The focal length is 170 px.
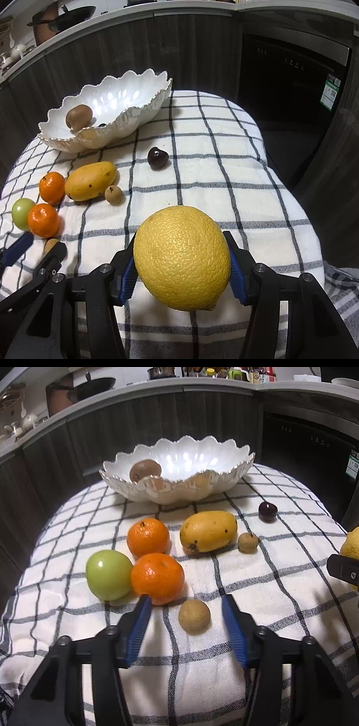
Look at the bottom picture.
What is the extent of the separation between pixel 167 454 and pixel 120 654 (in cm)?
42.9

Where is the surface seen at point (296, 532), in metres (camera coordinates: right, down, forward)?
(0.165, -0.023, 0.197)

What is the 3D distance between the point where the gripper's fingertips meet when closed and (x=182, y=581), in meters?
0.016

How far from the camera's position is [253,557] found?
175 mm

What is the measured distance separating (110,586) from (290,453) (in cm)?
79.7

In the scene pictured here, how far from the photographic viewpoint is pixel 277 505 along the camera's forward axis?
0.804ft

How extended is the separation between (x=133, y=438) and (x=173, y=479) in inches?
23.27

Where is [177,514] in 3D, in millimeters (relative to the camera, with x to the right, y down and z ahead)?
(-3, -48, 249)

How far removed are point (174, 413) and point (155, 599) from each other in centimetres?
84.8

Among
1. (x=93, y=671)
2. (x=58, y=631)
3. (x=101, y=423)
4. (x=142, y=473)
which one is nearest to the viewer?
(x=93, y=671)

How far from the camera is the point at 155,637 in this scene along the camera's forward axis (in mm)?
125

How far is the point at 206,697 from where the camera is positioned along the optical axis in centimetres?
8.4

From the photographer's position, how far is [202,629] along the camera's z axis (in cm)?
12.3

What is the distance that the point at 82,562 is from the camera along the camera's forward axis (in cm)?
19.7

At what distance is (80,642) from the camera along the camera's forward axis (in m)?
0.067

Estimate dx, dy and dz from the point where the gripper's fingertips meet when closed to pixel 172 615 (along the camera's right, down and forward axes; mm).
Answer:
(-11, 17, 9)

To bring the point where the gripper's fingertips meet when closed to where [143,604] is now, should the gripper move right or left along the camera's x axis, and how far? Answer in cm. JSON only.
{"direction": "left", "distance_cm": 2.8}

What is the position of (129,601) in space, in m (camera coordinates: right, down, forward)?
(-0.049, 0.052, 0.152)

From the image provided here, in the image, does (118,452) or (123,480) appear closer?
(123,480)

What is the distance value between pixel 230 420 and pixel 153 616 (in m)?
0.926

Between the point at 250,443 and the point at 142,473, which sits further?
the point at 250,443

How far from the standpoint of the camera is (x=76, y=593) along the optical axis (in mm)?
162

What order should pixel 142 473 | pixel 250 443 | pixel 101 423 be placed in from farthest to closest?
pixel 250 443 → pixel 101 423 → pixel 142 473

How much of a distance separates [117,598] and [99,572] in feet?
0.096

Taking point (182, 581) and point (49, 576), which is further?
point (49, 576)

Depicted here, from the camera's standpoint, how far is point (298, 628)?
0.110 metres

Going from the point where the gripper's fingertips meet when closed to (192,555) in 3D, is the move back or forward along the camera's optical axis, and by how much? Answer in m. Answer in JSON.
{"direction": "forward", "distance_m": 0.060}
